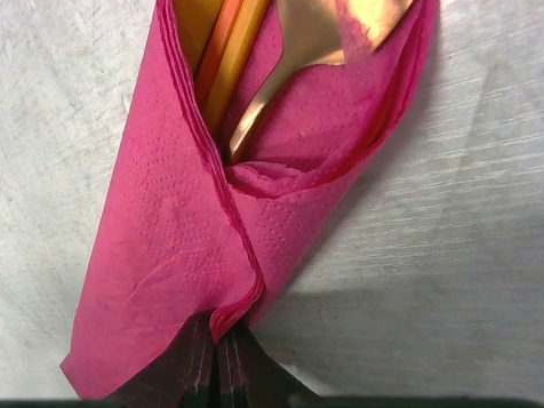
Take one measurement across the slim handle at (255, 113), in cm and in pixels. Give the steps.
Real span: about 2.5 cm
Endpoints: (230, 155), (287, 63)
Apparent span = sqrt((287 - 230)^2 + (155 - 63)^2) = 108 px
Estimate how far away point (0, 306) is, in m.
0.30
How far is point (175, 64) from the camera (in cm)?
10.2
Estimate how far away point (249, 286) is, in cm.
12.3
